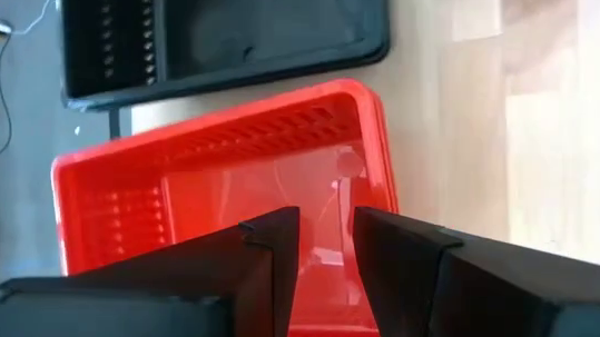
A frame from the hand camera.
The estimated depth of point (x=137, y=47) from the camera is 37 cm.
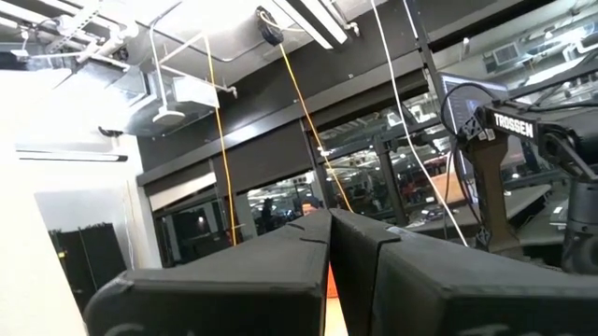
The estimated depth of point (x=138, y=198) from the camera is 329 cm.
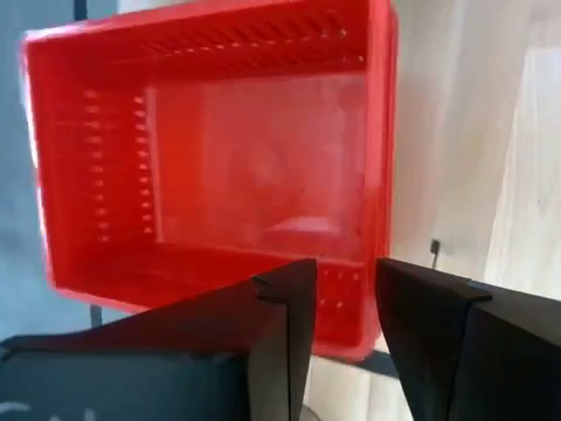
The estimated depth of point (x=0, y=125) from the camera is 178 cm.
